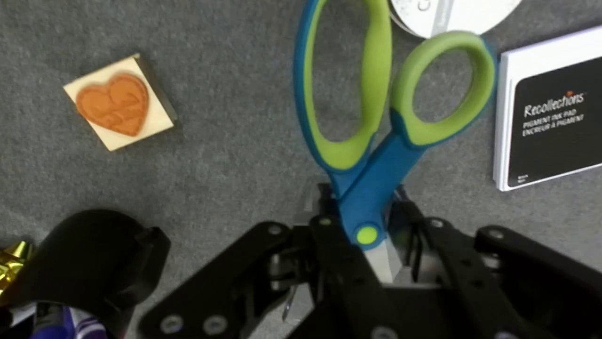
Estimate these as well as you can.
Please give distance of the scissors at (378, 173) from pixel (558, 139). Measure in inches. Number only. 9.0
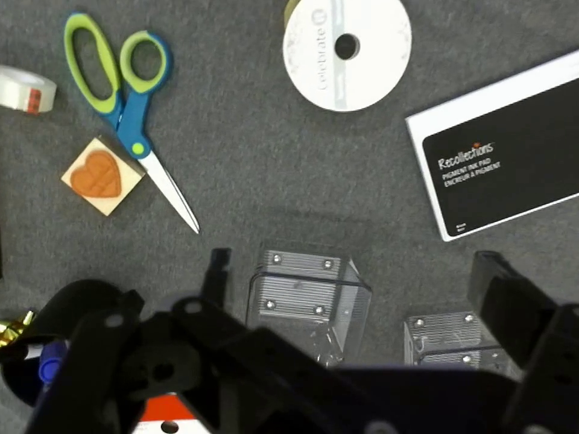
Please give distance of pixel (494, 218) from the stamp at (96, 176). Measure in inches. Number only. 14.2
